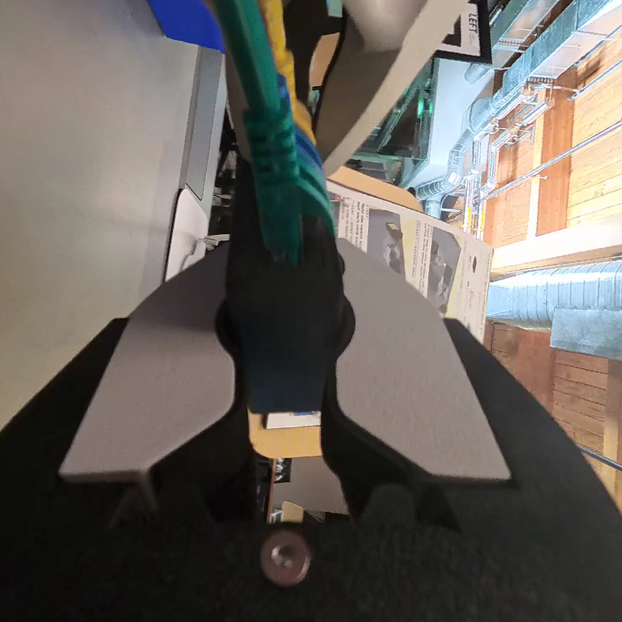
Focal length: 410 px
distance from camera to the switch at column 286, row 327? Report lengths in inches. 3.4 inches.
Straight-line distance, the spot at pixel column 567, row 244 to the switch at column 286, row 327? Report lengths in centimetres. 376.4 centimetres.
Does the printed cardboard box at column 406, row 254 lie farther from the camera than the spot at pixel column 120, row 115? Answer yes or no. Yes.
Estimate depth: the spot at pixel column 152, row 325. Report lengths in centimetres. 9.0 centimetres.
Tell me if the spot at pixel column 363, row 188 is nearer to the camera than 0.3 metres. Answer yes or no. No.
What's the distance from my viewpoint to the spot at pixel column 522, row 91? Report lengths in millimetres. 3973 millimetres.
